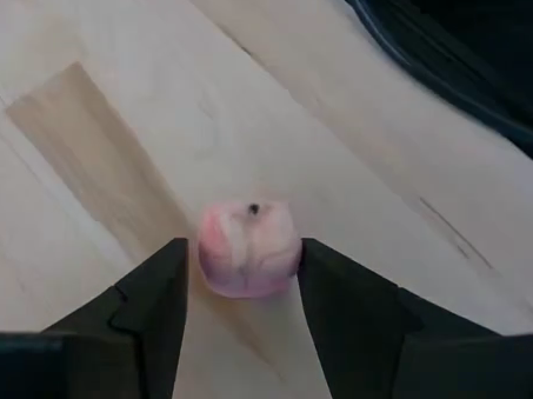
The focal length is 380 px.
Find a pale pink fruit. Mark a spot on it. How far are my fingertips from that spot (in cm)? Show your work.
Where the fingertips would meet: pixel (251, 258), depth ≈ 11.0 cm
Pale pink fruit: pixel (248, 239), depth ≈ 10.2 cm
Forward = object depth - fingertip depth = 10.2 - 11.0 = -0.8 cm
Right of the fingertips ≈ -0.1 cm
Down from the fingertips ≈ -0.6 cm
Total distance = √(forward² + right² + down²) = √((-0.8)² + (-0.1)² + (-0.6)²) = 1.0 cm
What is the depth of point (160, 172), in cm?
13.1
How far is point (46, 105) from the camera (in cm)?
13.5
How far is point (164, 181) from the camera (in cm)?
13.0
